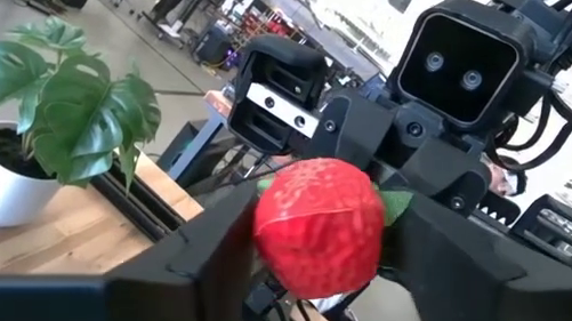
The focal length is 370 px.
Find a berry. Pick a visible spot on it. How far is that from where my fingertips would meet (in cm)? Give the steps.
Where the fingertips would meet: pixel (324, 207), depth ≈ 11.0 cm
Berry: pixel (320, 224), depth ≈ 9.0 cm
Forward = object depth - fingertip depth = 9.0 - 11.0 = -2.0 cm
Right of the fingertips ≈ -0.3 cm
Down from the fingertips ≈ 0.1 cm
Straight-line distance = √(forward² + right² + down²) = √((-2.0)² + (-0.3)² + 0.1²) = 2.0 cm
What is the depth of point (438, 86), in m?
0.177
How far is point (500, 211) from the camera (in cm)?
16.7
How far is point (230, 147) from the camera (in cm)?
238.2
